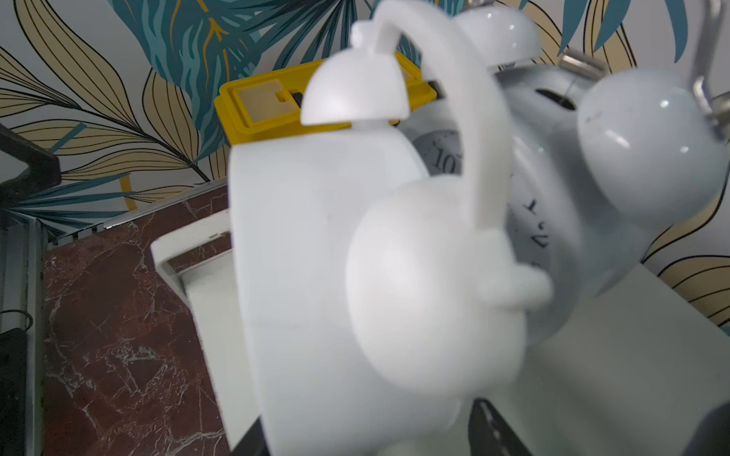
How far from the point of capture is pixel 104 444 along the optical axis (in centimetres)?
40.6

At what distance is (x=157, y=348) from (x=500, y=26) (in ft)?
1.80

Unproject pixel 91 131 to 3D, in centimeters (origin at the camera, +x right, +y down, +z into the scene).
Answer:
(-45.1, -14.8, 55.8)

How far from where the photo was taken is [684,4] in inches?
12.26

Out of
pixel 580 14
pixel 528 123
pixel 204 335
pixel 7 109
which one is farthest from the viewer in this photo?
pixel 7 109

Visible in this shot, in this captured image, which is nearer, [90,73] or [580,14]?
[580,14]

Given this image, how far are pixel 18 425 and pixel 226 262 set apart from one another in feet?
1.56

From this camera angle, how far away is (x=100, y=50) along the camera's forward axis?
0.50 metres

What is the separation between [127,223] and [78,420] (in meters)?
0.30

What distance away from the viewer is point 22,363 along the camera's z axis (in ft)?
1.48

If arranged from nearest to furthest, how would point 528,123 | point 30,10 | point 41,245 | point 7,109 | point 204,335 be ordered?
point 528,123 < point 204,335 < point 30,10 < point 7,109 < point 41,245

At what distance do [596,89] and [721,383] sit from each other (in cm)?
13.7

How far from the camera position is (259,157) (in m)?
0.07

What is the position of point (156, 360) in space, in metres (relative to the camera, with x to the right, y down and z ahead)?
(-0.286, 0.171, 0.464)

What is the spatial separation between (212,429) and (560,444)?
426 millimetres

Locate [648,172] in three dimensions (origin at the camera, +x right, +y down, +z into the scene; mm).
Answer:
(60, -11, 67)

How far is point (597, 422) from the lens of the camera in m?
0.12

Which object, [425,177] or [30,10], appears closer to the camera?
[425,177]

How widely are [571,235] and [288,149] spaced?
0.07 m

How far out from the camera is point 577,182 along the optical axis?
0.08 m

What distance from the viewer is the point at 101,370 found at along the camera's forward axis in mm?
456

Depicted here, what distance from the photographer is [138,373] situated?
1.492ft
